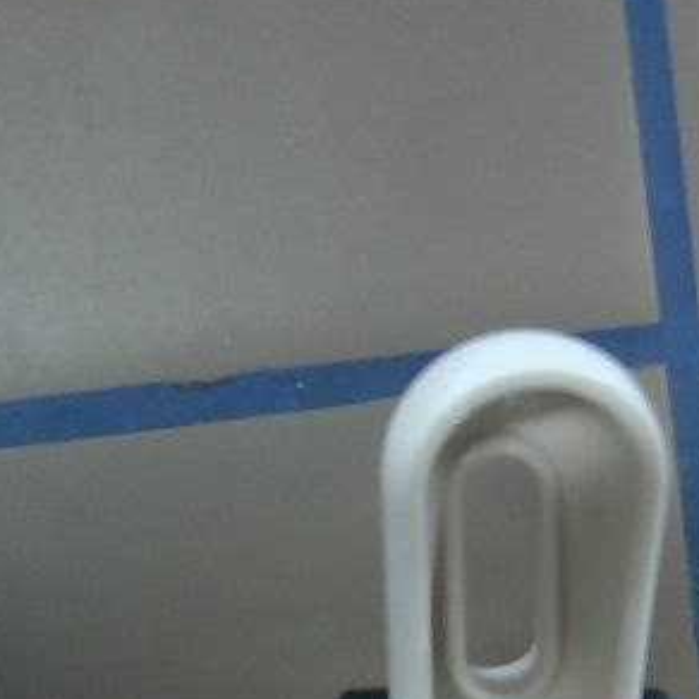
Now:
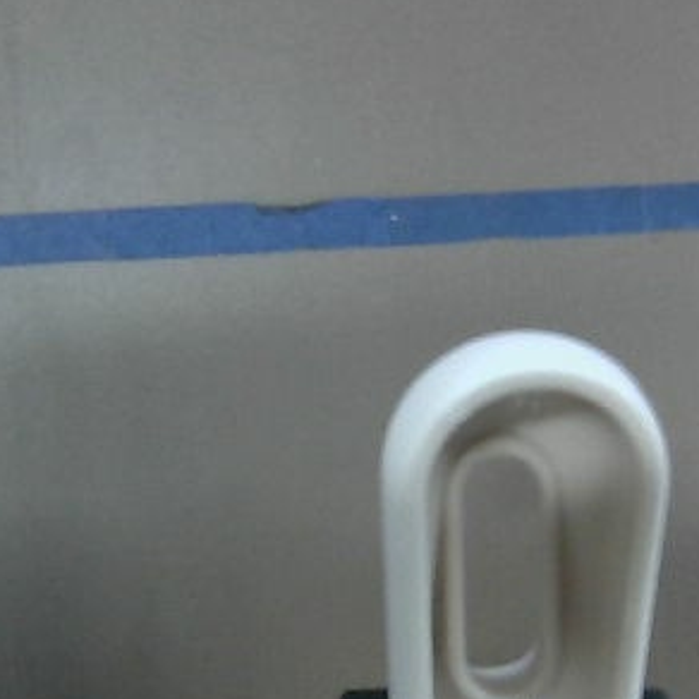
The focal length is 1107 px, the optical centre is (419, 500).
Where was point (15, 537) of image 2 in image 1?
out of view
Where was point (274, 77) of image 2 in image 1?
[180, 267]
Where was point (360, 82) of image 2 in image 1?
[260, 266]
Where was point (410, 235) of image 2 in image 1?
[315, 401]
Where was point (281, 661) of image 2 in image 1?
out of view
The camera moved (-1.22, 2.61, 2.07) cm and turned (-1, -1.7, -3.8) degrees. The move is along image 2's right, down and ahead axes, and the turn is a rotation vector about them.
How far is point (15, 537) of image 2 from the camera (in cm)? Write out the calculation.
Same point in image 1: out of view, so can't triangulate
Depth by eye ≈ 21.9 cm
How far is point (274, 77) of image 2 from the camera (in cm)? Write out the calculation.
Same point in image 1: (180, 267)
Lens distortion: small
Corrected for the turn = (180, 267) rotated by (1, 1.7, 3.8) degrees = (230, 234)
Disparity in y = 234 - 77 = 157 px
Pixels from centre = 234 - 500 = -266 px
Depth = (focal length × move down - pixels from centre × move ahead) / disparity = (1107 × 2.61 - (-266) × 2.07) / 157 = (2889.27 - (-550.62)) / 157 = 3439.89 / 157 = 21.9 cm
